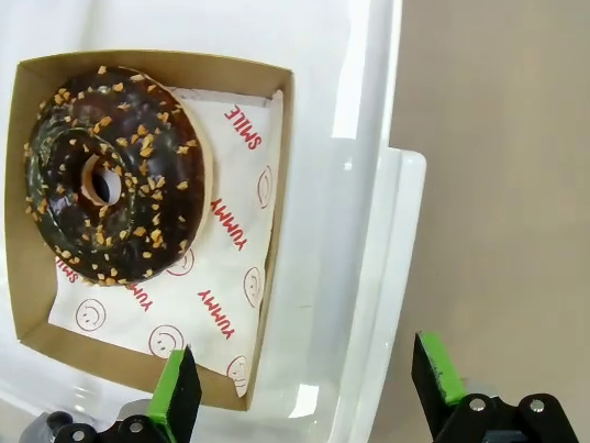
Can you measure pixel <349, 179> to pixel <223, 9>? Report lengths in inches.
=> 3.7 in
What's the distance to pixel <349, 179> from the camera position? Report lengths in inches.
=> 6.5 in
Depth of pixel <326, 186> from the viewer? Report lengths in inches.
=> 6.6 in
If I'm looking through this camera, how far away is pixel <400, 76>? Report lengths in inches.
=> 6.5 in
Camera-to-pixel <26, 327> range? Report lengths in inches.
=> 6.8 in
